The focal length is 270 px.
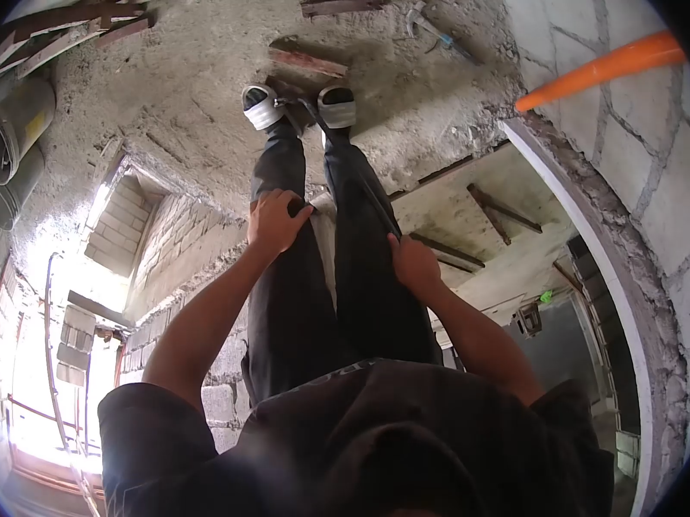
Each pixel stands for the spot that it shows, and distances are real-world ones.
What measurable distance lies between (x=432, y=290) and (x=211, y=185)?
92.1cm

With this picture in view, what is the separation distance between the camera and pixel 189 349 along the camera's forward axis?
0.269 metres

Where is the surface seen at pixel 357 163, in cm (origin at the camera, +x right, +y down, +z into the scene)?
(3.2, -23.8, 63.6)

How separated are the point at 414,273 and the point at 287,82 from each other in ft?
2.267

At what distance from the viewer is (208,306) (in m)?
0.311

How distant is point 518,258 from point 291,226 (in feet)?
7.263

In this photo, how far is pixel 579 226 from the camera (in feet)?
1.942

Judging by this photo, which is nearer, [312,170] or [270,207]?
[270,207]

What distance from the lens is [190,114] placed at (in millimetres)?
686

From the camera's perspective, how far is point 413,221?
131.5 cm

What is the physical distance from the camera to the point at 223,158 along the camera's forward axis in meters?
0.865

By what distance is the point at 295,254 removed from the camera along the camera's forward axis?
48.0cm

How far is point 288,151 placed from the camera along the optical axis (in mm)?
667

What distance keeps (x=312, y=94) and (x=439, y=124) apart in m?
0.486

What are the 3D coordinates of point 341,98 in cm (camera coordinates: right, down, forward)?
(-0.6, -49.1, 70.8)

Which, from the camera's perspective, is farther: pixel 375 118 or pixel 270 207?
pixel 375 118

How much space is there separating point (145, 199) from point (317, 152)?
13.672ft

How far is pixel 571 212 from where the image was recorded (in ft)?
1.996

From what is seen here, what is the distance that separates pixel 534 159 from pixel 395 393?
97.3cm

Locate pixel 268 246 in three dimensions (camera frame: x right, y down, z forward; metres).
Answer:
(-0.125, -0.020, 0.424)
